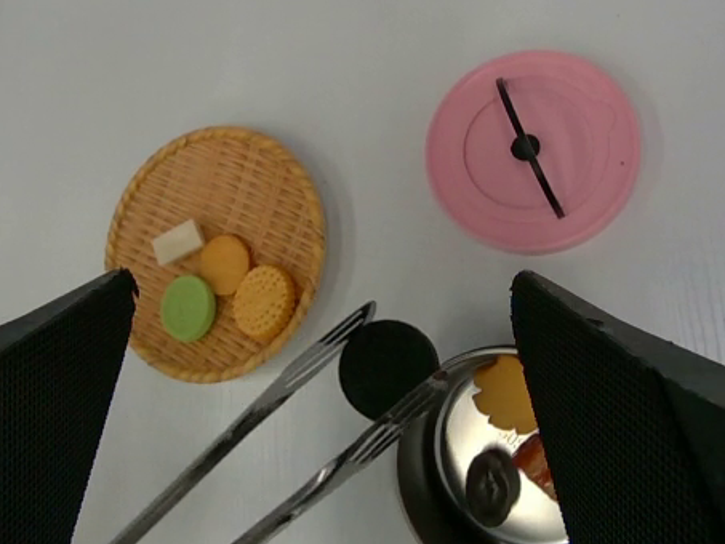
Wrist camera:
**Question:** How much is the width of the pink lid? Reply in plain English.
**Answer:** The width of the pink lid is 12.3 centimetres.

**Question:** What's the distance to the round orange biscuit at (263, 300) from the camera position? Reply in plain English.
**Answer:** The depth of the round orange biscuit at (263, 300) is 40.3 centimetres.

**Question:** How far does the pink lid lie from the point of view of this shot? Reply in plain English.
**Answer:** Looking through the camera, the pink lid is about 37.0 centimetres away.

